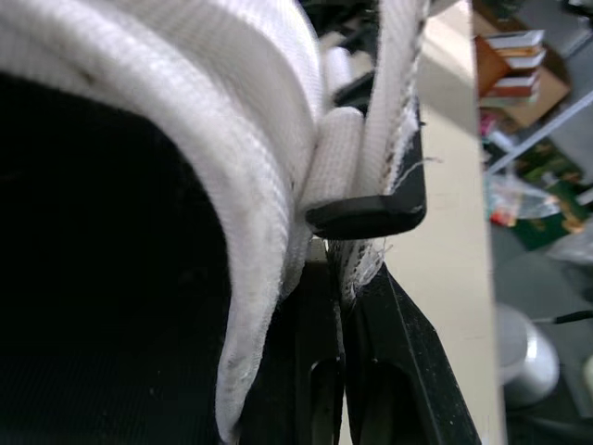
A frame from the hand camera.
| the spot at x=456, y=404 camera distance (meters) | 0.05 |
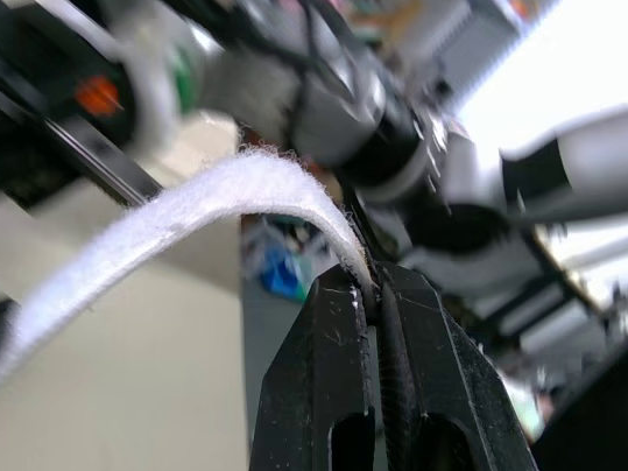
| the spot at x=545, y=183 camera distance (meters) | 0.25 |
